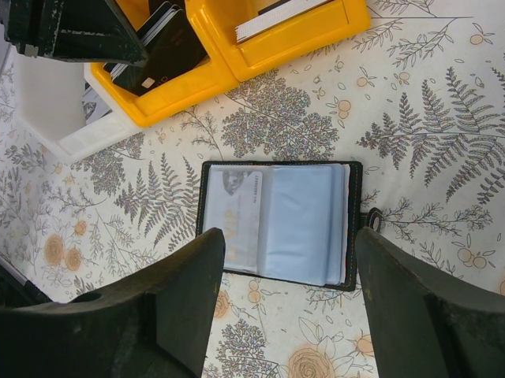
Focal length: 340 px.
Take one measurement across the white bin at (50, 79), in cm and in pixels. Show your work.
Actual size: about 13.4 cm
Edges: (15, 56), (99, 150)
Size in the image = sqrt((99 - 15)^2 + (150 - 56)^2) = 126 px
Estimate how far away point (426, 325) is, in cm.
7.1
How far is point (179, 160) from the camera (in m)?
0.358
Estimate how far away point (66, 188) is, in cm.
43.2
